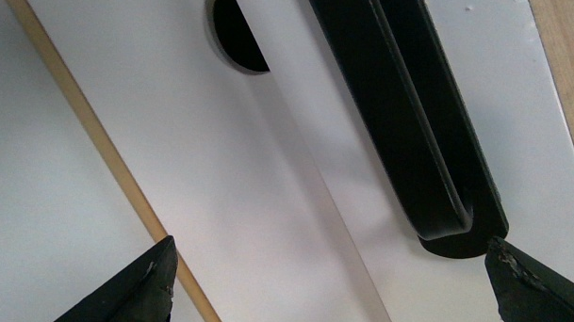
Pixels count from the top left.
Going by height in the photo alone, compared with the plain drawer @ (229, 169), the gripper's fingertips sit lower.
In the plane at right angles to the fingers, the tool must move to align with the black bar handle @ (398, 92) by 20 millimetres to the right and 35 millimetres up.
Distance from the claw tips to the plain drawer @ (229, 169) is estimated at 79 millimetres.
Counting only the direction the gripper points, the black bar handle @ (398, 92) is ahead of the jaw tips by 22 millimetres.
